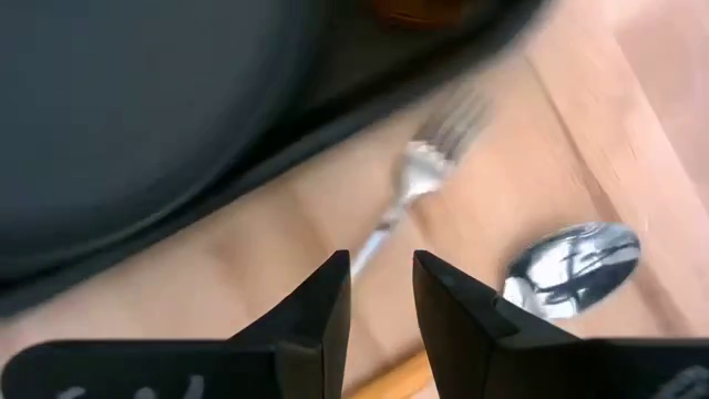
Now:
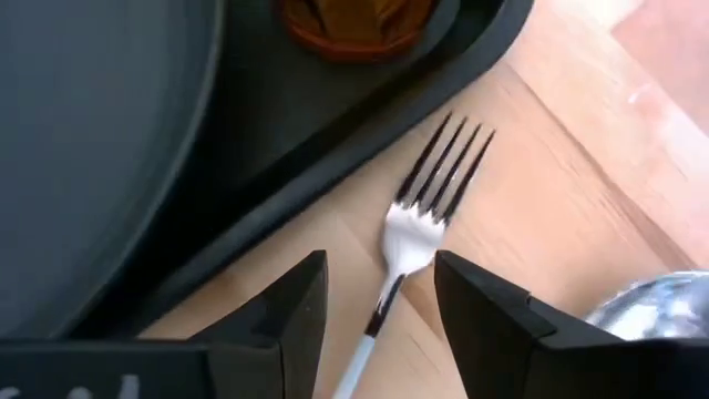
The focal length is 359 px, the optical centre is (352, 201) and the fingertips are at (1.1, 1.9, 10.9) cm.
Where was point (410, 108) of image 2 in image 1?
[435, 76]
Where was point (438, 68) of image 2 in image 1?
[462, 47]
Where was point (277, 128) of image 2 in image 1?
[336, 71]
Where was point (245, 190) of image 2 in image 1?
[300, 119]
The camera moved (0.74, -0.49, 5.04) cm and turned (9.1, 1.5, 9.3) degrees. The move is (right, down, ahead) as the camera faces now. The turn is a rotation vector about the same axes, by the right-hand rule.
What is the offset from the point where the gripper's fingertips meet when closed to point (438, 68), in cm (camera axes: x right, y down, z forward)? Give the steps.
Same point in image 1: (462, 47)
Lens distortion: small
Without the rotation = (462, 47) rotated by (-9.1, -1.5, -9.3) degrees = (426, 98)
Disparity in y = 98 - 68 = 30 px
Pixels from centre = 98 - 201 = -103 px
Depth = (focal length * move down - pixels from centre * move ahead) / disparity = (359 * (-0.49) - (-103) * 5.04) / 30 = (-175.91 - (-519.12)) / 30 = 343.21 / 30 = 11.4 cm
Right of the camera = (x - centre x) * depth / focal length = (438 - 352) * 11.4 / 359 = 2.7 cm
Down from the camera = (y - centre y) * depth / focal length = (68 - 201) * 11.4 / 359 = -4.2 cm
From the fingertips = (right, down, depth) - fingertips = (2.7, -4.2, 11.4) - (1.1, 1.9, 10.9) = (1.6, -6.1, 0.5) cm
Between the fingers? no
